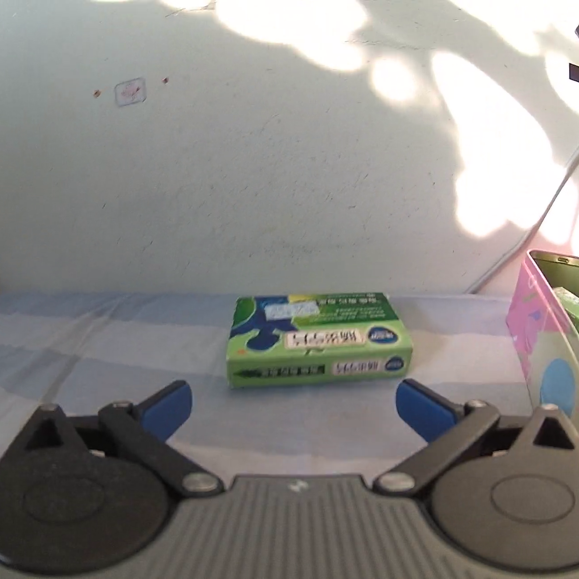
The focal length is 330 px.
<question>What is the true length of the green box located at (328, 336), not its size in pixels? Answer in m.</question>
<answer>Roughly 0.139 m.</answer>
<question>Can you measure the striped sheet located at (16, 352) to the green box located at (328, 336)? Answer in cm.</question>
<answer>Estimated: 36.3 cm.</answer>
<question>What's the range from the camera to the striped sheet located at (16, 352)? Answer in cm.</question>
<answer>That's 28.6 cm.</answer>
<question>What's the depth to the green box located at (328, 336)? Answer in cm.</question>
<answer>25.1 cm, roughly.</answer>
